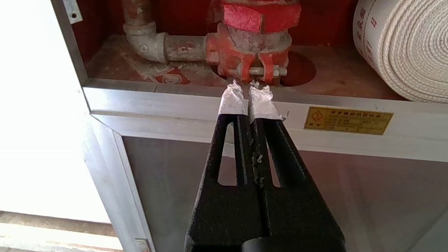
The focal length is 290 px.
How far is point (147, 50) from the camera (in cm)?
38.5
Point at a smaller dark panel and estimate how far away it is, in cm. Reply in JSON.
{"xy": [337, 196], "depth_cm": 42.5}
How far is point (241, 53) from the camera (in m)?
0.349
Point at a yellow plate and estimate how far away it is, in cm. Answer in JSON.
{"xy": [347, 120], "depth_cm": 33.0}
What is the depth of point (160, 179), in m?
0.446
